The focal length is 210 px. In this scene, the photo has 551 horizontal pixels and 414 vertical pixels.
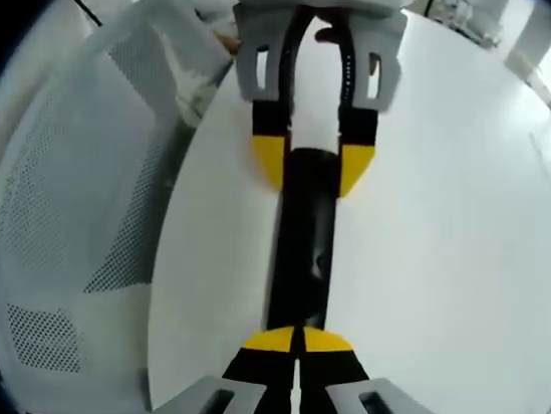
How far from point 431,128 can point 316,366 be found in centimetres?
23.9

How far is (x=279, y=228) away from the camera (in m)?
0.15

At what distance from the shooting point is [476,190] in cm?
14.5

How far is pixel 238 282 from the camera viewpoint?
14.5cm

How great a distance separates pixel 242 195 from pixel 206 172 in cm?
4.2

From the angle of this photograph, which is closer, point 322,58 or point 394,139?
point 394,139

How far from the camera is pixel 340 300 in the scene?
13.3cm

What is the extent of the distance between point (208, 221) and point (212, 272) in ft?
0.13

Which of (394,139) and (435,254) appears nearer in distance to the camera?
(435,254)

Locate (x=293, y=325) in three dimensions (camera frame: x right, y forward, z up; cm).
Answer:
(1.0, 11.6, -7.2)

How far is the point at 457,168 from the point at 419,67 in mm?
182

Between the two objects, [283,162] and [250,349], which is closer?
[250,349]

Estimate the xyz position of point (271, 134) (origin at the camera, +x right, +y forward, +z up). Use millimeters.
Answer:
(-3, 125, 44)

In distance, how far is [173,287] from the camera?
14.8 centimetres

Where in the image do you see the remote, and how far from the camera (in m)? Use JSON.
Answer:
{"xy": [304, 237], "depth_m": 0.133}

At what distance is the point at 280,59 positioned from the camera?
9.8 centimetres

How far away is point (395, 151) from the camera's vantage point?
0.17 m

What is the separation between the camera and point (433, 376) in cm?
9.7
